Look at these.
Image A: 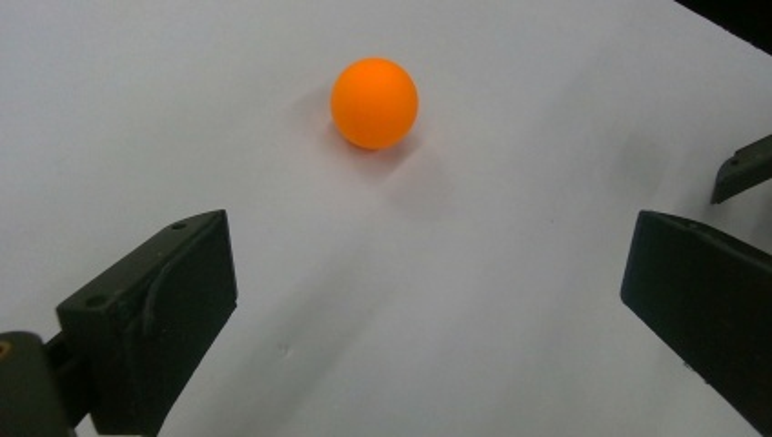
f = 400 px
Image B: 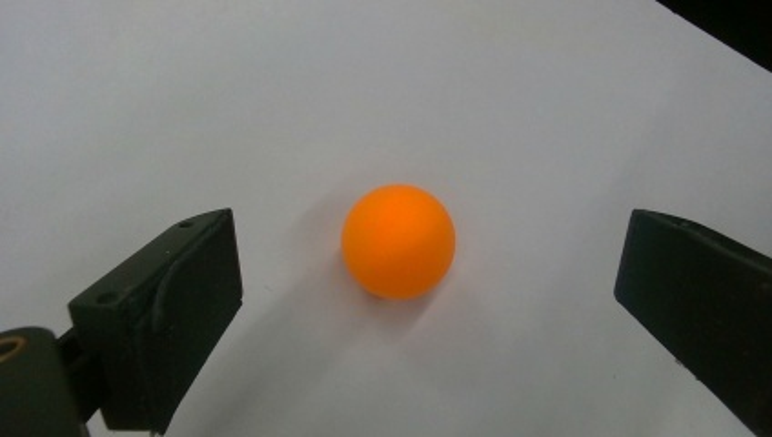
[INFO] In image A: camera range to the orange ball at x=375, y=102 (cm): 17.0
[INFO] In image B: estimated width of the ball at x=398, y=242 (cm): 3.9
